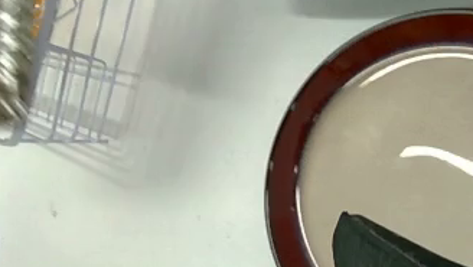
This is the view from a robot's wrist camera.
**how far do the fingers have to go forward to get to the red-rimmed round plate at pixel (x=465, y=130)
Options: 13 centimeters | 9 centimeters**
13 centimeters

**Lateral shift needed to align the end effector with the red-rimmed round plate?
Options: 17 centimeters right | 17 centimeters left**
17 centimeters right

